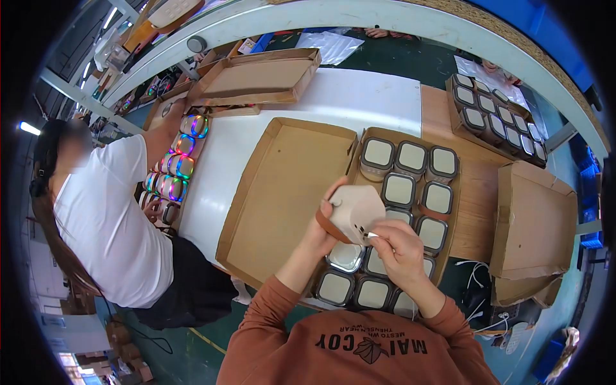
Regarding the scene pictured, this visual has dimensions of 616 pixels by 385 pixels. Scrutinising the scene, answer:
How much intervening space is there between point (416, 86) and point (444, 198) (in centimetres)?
45.0

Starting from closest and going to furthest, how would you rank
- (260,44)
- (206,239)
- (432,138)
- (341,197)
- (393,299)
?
(341,197)
(393,299)
(432,138)
(206,239)
(260,44)

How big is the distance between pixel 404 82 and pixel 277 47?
730 mm

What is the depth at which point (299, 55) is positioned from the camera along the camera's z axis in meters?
0.611

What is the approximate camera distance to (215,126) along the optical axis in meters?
0.716

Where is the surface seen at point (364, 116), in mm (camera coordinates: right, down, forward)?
(164, -282, 597)

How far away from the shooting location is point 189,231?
0.659 meters

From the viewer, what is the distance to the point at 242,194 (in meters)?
0.603

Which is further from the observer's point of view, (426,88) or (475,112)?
(426,88)

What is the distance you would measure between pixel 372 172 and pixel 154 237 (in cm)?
63.1

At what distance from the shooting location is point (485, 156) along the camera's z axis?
474 millimetres

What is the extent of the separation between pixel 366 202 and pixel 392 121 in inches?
16.12

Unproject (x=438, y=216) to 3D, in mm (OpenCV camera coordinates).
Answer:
(306, 36, 423)

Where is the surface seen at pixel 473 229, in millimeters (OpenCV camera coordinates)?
(468, 80, 441)

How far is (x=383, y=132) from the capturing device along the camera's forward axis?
50.8cm

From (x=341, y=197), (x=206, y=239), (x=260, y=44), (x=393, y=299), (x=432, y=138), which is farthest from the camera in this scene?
(x=260, y=44)

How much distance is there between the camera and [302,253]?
34.3cm

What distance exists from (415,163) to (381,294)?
0.341m

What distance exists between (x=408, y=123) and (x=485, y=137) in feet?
0.905

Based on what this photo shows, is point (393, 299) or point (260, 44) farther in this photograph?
point (260, 44)

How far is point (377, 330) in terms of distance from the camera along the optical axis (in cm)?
26.4

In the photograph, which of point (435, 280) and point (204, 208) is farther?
point (204, 208)

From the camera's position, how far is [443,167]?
1.401 feet
